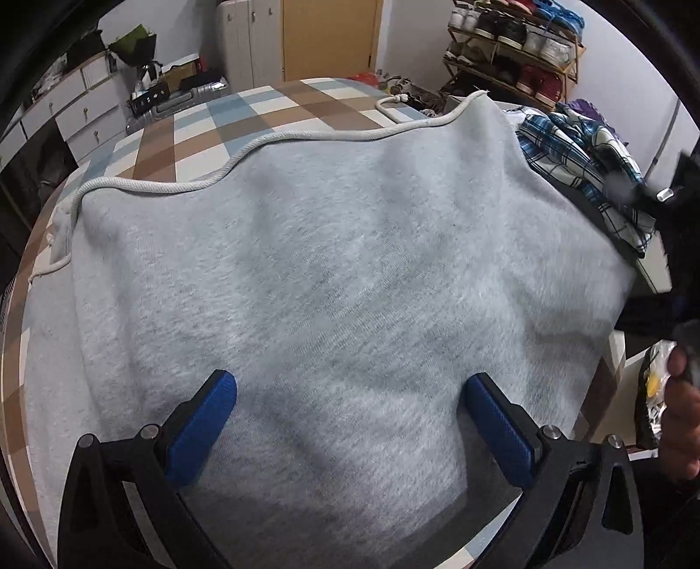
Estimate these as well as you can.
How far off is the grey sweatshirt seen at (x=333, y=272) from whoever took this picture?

From where the picture was taken, the grey sweatshirt seen at (x=333, y=272) is about 13 centimeters away.

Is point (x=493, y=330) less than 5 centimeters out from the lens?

No.

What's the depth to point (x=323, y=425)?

The photo places point (x=323, y=425) at a depth of 10 centimeters.

